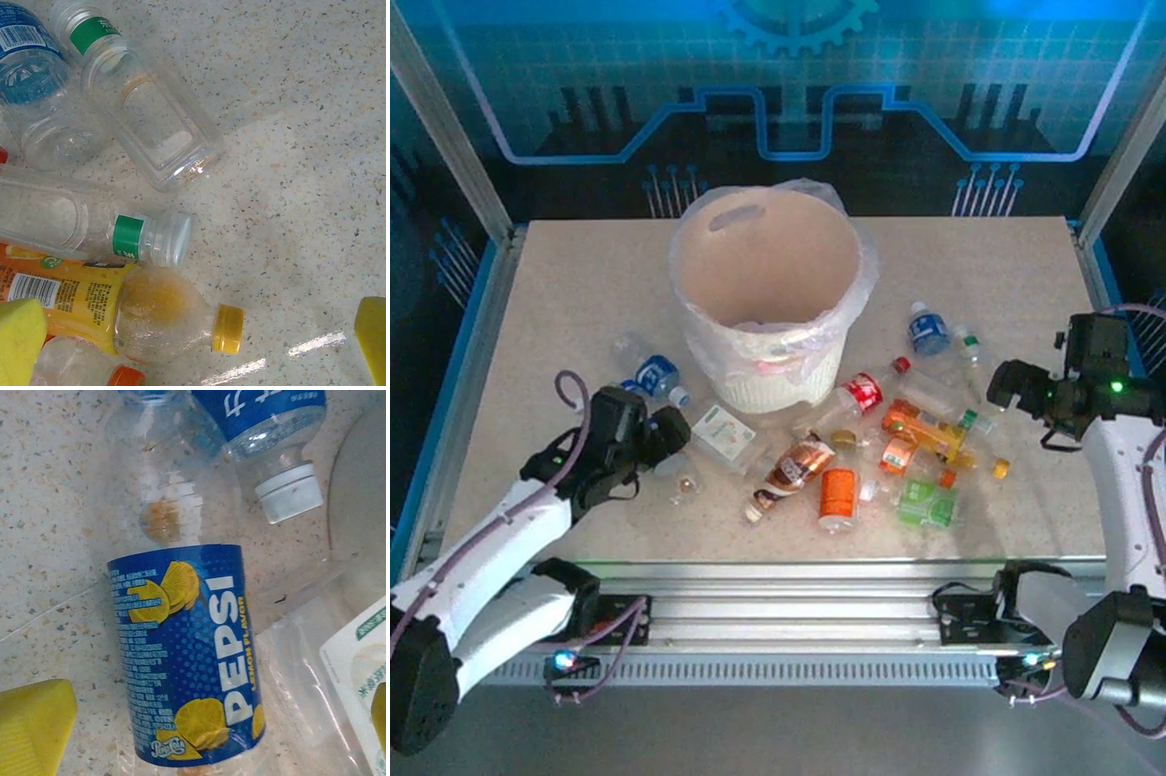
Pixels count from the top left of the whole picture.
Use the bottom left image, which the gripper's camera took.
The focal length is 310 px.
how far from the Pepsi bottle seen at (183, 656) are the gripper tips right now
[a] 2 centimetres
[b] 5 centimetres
[a] 2 centimetres
